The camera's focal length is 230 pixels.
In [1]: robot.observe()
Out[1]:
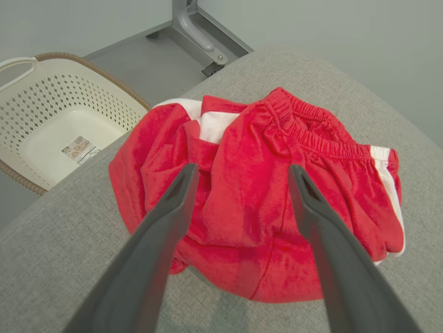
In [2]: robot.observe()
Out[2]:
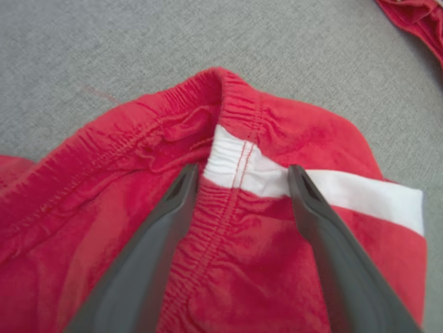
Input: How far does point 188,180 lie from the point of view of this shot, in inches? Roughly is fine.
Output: 4 inches.
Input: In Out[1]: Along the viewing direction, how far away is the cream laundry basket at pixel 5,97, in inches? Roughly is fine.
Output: 18 inches.
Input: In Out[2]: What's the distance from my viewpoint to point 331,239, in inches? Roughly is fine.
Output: 3 inches.
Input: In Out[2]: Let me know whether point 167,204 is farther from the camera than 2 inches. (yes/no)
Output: Yes.
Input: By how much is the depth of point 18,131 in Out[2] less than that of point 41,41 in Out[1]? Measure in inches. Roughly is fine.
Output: 14 inches.
